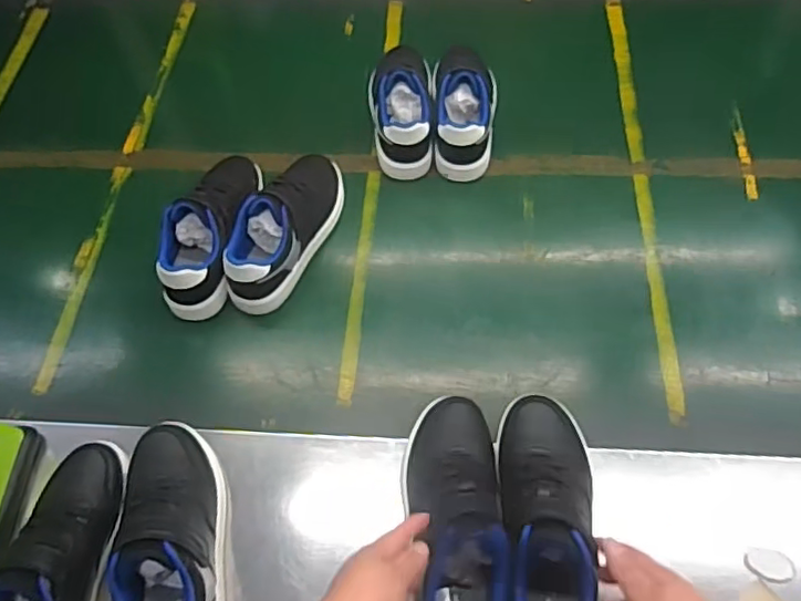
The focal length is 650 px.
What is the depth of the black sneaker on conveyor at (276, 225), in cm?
77.9
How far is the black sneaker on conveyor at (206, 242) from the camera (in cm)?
77.6
